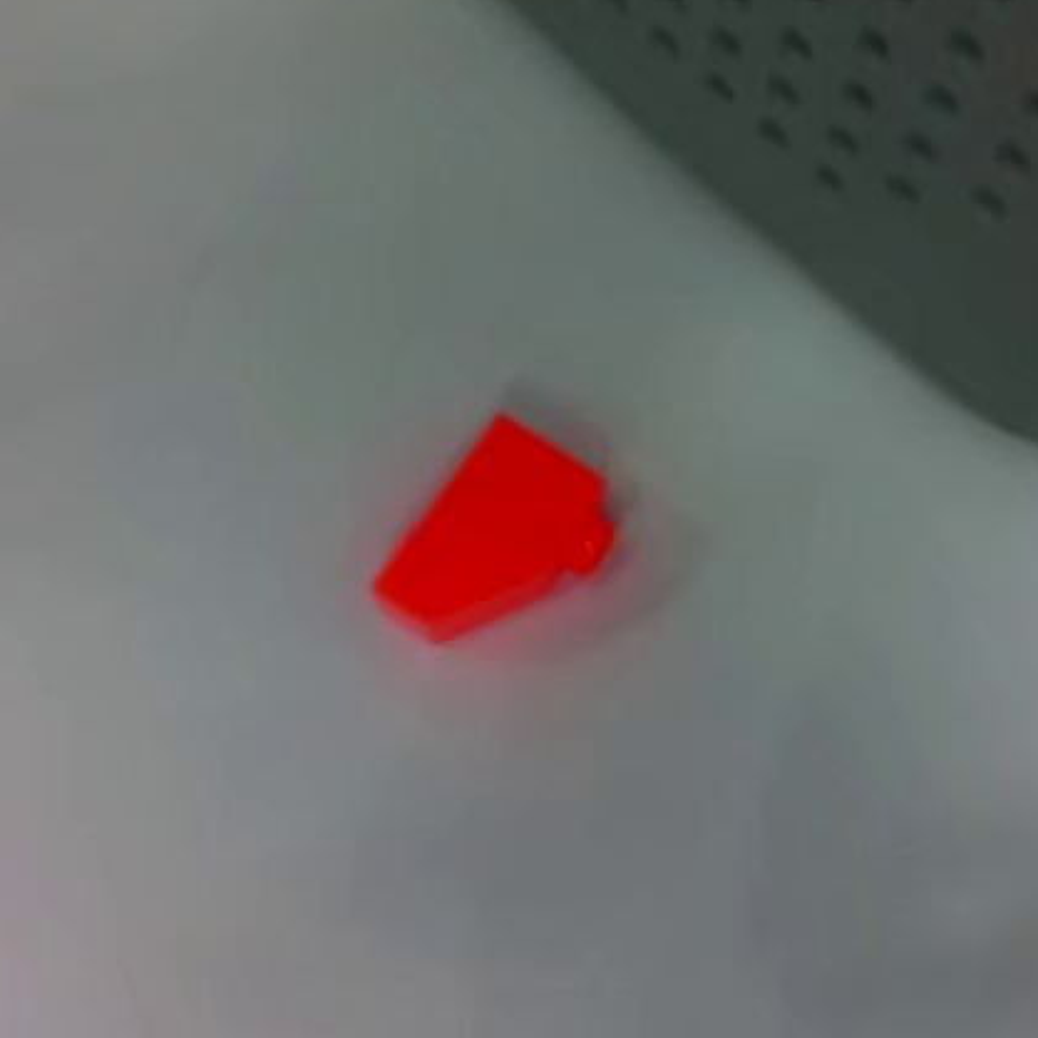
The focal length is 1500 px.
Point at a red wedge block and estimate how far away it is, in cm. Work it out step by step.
Pixel: (495, 530)
Edges: (435, 642), (578, 454)
Size in pixels = √((578 - 435)² + (642 - 454)²) = 236 px
Real size ≈ 3.4 cm
Depth = focal length × real size / size in pixels = 1500 × 3.4 / 236 = 21.6 cm
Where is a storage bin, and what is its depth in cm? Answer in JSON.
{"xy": [969, 70], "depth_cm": 15.5}
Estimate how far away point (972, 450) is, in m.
0.232
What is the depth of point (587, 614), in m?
0.225
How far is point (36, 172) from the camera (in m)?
0.250
